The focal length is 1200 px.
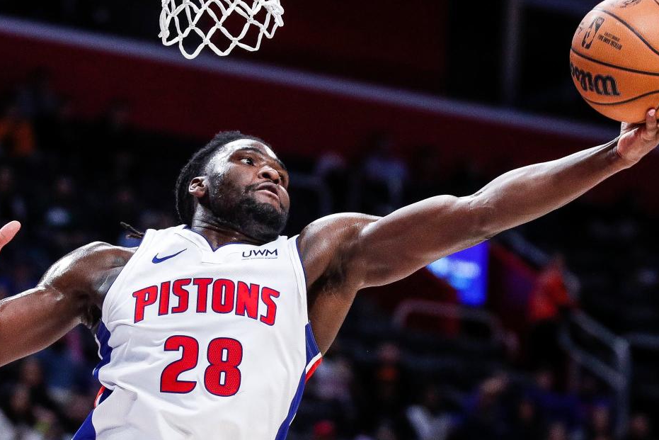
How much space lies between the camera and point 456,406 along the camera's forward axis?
492 inches

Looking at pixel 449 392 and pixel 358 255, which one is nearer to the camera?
pixel 358 255

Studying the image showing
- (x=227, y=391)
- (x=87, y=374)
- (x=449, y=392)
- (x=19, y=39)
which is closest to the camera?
(x=227, y=391)

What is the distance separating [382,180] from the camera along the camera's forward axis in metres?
16.3

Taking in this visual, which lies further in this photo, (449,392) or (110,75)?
(110,75)

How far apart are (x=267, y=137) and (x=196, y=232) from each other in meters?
13.0

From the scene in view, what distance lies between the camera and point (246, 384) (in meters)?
3.72

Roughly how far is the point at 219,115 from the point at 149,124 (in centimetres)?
103

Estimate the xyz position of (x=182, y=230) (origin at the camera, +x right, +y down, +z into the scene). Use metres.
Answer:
(-0.52, 0.04, 4.22)

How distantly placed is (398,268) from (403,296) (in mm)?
12164

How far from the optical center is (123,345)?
3870 mm

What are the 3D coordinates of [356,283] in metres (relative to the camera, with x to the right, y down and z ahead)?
(0.09, 0.22, 4.11)

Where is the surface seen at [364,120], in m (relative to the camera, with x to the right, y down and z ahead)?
(0.53, -1.48, 17.90)

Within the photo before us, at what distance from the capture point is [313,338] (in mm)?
4041

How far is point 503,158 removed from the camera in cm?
1849

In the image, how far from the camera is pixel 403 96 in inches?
710

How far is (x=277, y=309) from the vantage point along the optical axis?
3.89 m

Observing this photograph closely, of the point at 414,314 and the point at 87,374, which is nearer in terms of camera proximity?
the point at 87,374

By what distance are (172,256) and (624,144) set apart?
1517mm

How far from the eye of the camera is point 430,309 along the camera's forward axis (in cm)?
1524

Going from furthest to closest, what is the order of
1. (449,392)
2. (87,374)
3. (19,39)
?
(19,39)
(449,392)
(87,374)

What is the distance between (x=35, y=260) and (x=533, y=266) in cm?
757

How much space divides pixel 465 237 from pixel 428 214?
15cm
